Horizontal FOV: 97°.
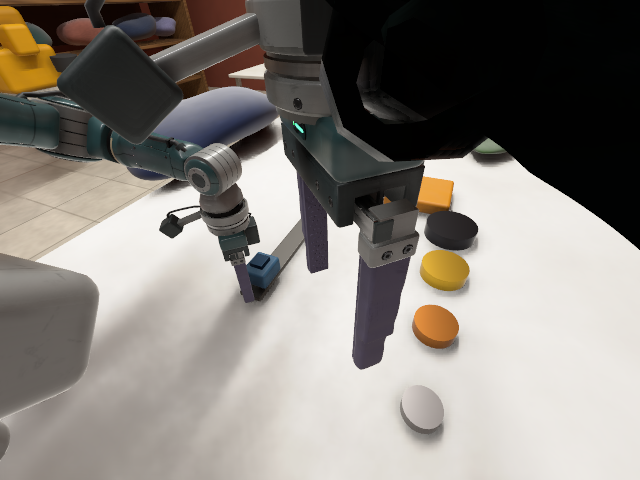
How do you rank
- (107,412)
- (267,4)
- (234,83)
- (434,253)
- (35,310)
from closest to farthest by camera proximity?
(267,4)
(35,310)
(107,412)
(434,253)
(234,83)

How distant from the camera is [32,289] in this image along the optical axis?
136 mm

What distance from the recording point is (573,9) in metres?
0.021

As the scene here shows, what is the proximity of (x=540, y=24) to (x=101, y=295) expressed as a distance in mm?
702

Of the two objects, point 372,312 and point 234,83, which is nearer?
point 372,312

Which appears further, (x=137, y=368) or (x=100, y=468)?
(x=137, y=368)

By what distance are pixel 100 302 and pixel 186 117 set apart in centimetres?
63.1

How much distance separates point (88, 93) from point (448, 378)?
47.8 centimetres

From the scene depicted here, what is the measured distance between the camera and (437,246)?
62.5cm

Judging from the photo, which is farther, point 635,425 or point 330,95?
point 635,425

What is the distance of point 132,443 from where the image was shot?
0.362 m

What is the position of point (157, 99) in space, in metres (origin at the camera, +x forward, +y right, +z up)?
(0.087, -0.050, 0.043)

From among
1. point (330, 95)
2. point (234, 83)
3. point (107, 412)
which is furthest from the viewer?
point (234, 83)

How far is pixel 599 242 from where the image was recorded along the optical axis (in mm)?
616

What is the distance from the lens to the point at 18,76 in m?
2.078

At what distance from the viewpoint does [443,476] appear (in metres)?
0.326

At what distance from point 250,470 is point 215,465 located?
4.3 cm

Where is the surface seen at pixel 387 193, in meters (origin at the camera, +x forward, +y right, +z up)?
(0.131, 0.031, 0.021)

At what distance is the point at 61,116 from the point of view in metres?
0.370

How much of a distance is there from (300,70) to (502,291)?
57.0cm

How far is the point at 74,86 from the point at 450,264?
573 mm

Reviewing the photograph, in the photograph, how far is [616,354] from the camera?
427mm

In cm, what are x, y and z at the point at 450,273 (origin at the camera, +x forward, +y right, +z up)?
(52.9, 24.2, -6.2)
